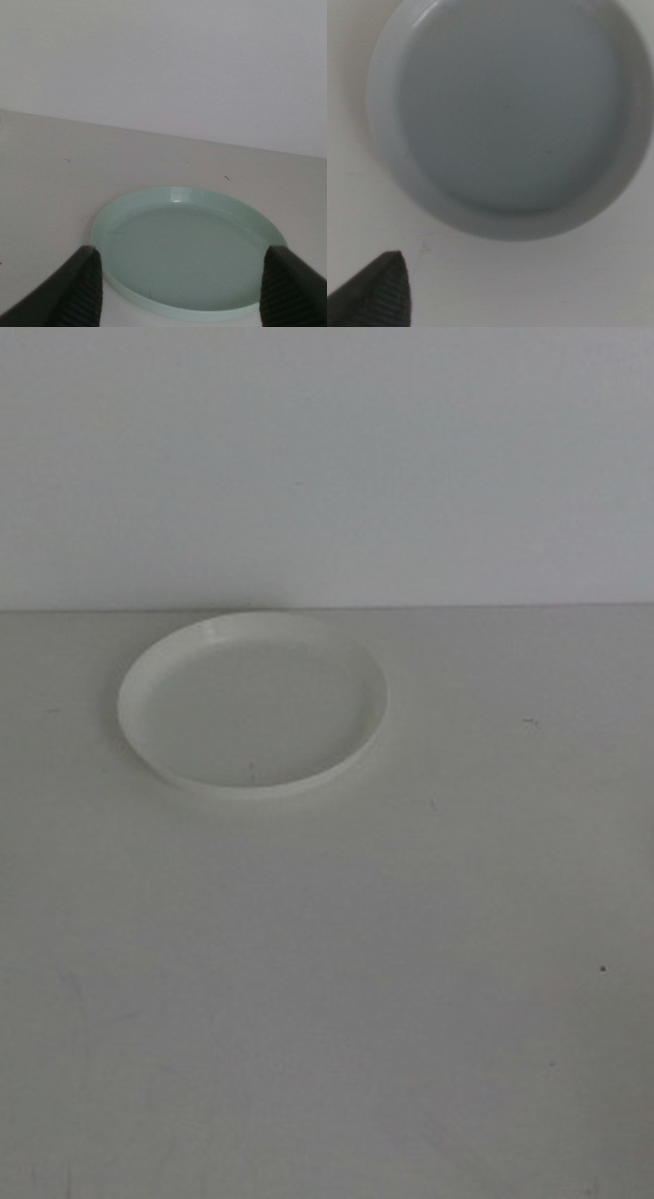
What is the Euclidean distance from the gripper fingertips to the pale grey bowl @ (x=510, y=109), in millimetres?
Approximately 195 millimetres.
